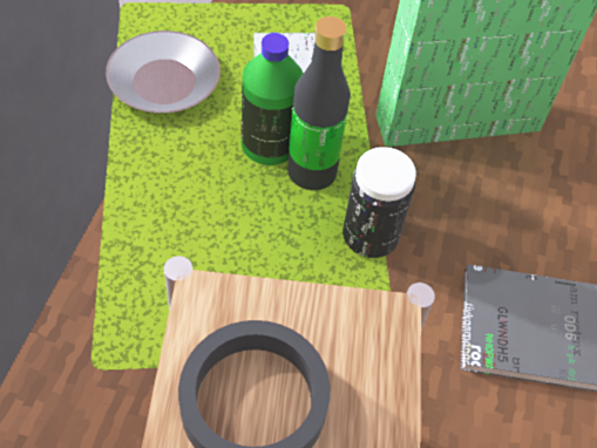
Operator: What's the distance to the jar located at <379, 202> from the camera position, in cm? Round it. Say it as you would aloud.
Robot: eighty-five centimetres
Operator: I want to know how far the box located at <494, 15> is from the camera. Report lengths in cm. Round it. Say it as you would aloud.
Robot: eighty-seven centimetres
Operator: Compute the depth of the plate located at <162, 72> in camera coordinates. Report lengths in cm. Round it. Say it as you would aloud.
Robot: one hundred seven centimetres
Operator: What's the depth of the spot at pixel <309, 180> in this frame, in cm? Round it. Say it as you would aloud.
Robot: ninety-seven centimetres
